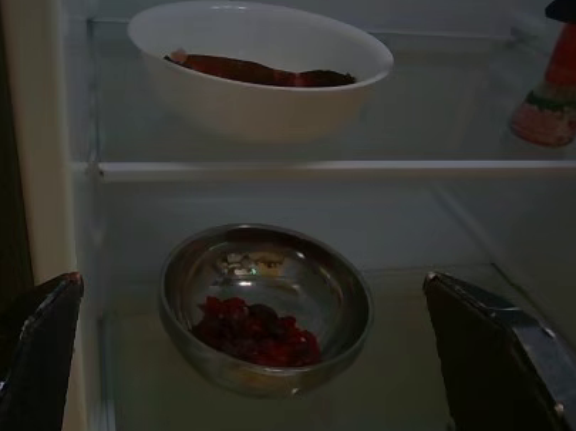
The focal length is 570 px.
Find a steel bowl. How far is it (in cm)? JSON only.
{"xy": [275, 268], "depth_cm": 50.8}
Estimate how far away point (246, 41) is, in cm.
38.7
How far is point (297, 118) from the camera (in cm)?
28.3
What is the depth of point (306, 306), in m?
0.49
